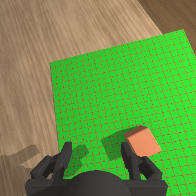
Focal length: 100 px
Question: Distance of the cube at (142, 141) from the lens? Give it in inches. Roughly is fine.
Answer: 6 in.

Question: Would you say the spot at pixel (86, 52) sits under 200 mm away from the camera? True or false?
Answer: False.

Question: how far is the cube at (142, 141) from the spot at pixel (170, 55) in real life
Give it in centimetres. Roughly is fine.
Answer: 21 cm.

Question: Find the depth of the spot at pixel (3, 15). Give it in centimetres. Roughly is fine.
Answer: 31 cm.

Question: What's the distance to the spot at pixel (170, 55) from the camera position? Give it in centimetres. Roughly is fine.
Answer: 23 cm.

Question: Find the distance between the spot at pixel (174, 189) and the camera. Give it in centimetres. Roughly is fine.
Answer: 18 cm.

